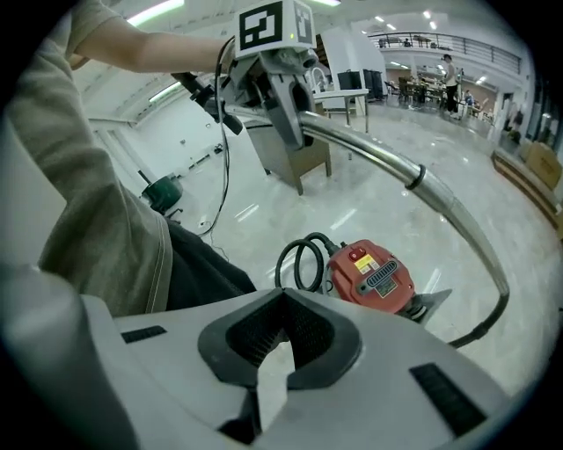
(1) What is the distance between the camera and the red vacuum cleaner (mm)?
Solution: 315
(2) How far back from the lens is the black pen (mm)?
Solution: Black pen not found.
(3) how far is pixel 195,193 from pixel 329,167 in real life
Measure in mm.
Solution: 2382
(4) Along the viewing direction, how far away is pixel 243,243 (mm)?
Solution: 1120
